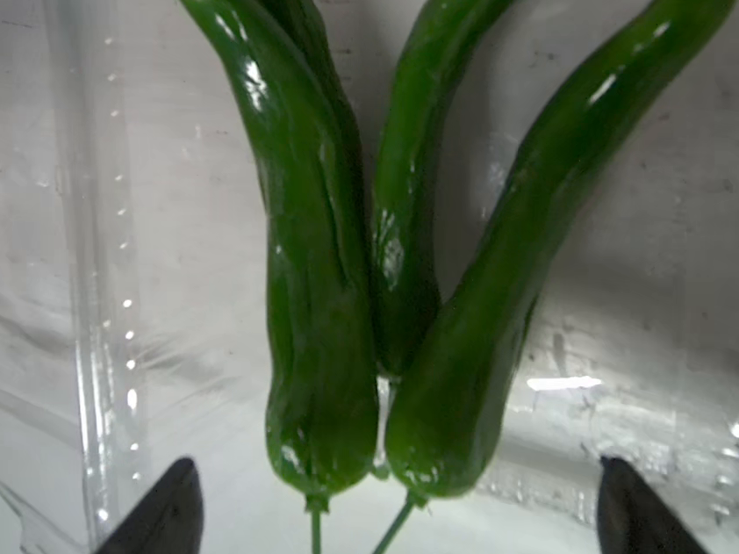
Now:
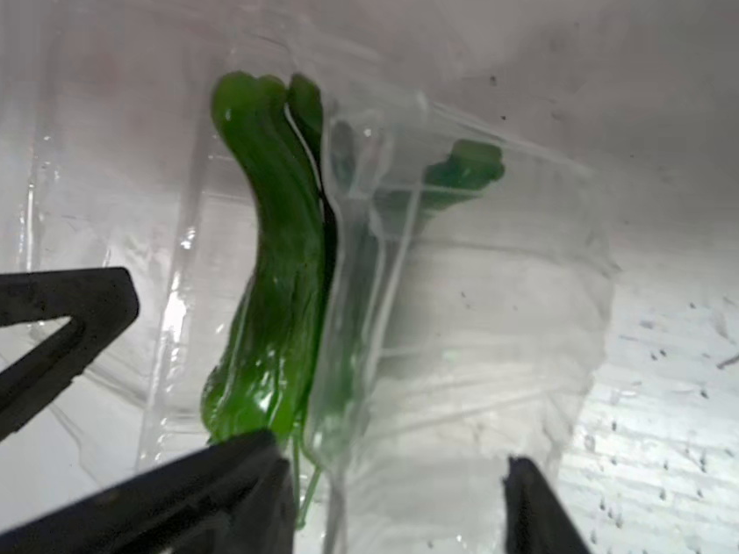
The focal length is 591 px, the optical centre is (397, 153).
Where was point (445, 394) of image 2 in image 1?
hidden
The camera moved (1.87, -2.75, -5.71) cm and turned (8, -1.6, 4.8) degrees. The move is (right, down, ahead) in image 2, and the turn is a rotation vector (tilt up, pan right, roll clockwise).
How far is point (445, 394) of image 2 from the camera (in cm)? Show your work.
Same point in image 1: hidden, so can't triangulate
Estimated depth ≈ 18.3 cm
